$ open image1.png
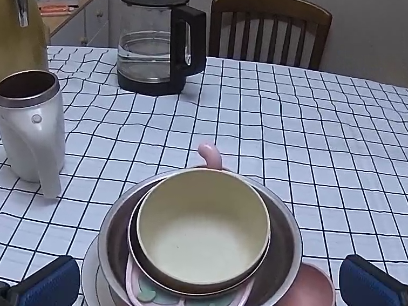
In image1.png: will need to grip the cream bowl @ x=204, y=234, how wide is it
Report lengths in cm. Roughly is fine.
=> 11cm
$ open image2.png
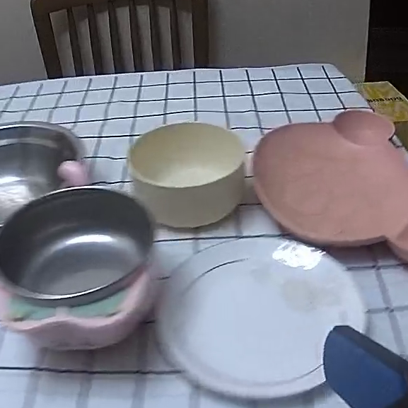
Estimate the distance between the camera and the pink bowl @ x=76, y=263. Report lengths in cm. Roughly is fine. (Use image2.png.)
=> 41cm
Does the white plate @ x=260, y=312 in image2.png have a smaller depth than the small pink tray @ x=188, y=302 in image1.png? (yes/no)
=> no
